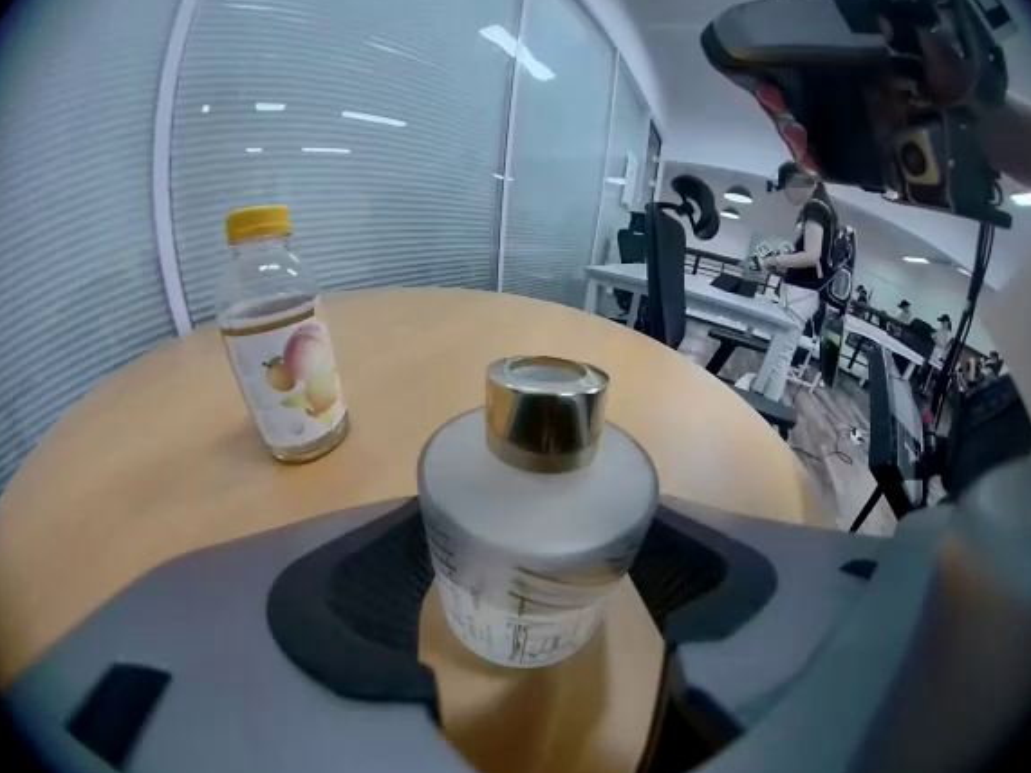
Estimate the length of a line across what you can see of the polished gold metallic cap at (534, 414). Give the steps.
Physical size ≈ 2.5 cm
Opposite edges: (486, 414), (603, 414)
Size in the image = 603 − 486 = 117 px
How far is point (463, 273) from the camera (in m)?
1.03
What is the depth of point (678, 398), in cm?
28.9
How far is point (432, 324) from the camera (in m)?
0.44
